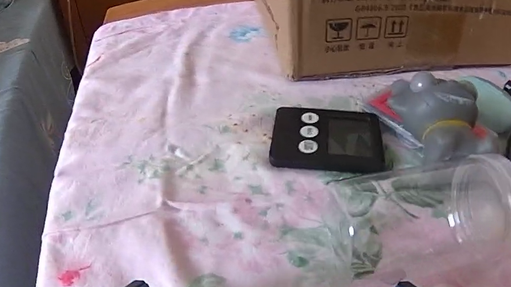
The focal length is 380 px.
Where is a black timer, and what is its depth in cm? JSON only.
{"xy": [327, 138], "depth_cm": 22.7}
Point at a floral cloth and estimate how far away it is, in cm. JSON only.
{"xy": [185, 138], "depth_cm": 24.3}
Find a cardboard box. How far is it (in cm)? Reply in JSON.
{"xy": [403, 27], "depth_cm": 26.1}
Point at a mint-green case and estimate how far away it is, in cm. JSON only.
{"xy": [497, 104], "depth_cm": 23.6}
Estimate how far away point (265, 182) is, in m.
0.22
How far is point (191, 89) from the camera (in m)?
0.28
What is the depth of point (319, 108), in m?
0.26
